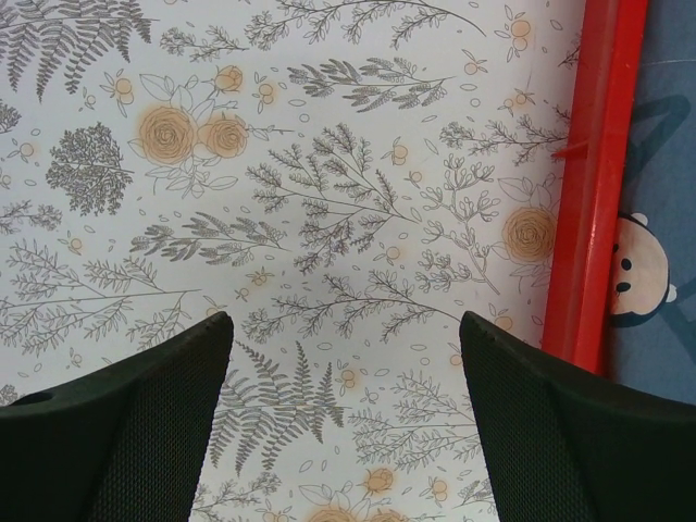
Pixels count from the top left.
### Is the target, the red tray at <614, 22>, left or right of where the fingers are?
right

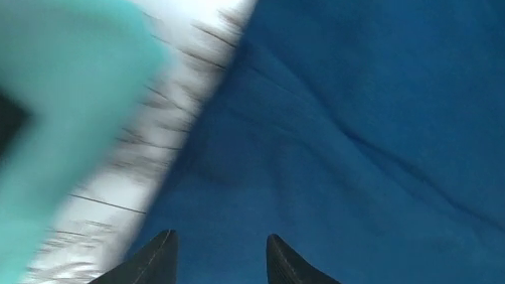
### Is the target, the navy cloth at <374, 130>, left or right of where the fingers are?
right

